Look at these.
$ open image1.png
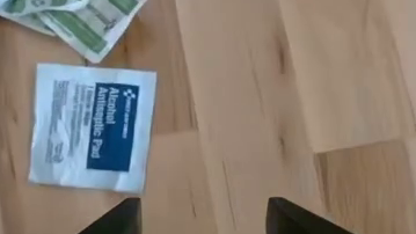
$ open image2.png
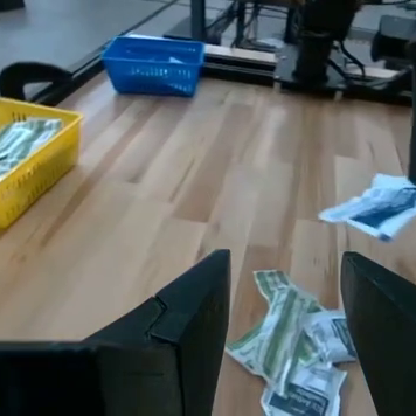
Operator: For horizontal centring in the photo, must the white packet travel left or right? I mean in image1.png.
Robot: Right
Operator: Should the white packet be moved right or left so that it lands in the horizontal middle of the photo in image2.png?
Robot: Left
